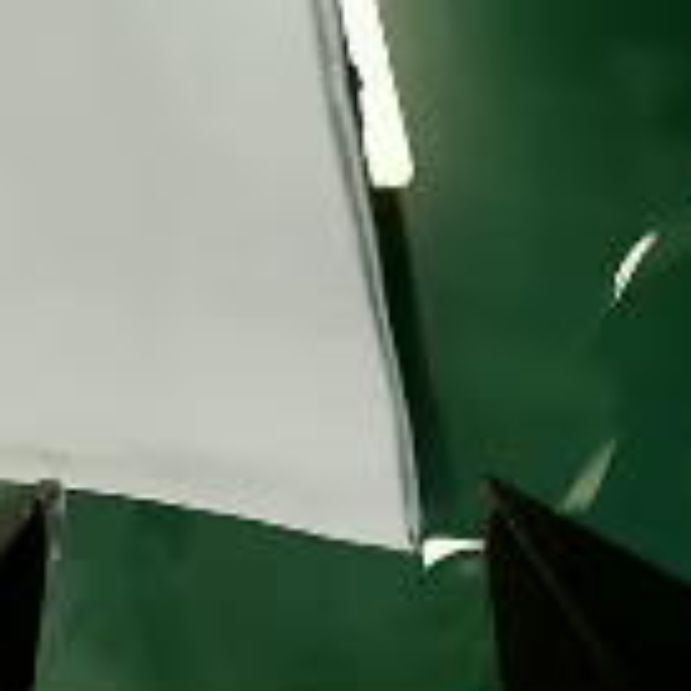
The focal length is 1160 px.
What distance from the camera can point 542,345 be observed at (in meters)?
0.265

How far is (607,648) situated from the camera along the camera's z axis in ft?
0.435

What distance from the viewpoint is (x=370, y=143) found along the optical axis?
250mm

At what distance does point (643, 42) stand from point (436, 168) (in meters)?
0.048

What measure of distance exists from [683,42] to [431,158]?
0.175ft

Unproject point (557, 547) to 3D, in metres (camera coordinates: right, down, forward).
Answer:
(0.026, 0.025, 0.150)

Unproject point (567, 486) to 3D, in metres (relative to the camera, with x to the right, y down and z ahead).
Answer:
(0.052, 0.034, 0.284)

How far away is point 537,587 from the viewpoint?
6.01 inches

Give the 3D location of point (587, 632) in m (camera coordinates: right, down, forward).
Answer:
(0.028, 0.033, 0.138)

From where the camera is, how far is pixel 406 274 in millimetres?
265

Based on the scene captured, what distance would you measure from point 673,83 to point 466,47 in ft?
0.129

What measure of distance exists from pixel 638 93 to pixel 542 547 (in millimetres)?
112

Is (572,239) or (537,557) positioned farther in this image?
(572,239)

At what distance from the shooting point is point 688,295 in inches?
9.83

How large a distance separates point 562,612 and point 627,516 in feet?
0.477

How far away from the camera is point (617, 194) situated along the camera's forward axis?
24.2cm

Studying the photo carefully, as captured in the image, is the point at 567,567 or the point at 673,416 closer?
the point at 567,567

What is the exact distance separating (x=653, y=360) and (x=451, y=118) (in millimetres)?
69

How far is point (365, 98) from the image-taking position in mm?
245

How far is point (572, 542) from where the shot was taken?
151 millimetres

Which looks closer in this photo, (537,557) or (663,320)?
(537,557)
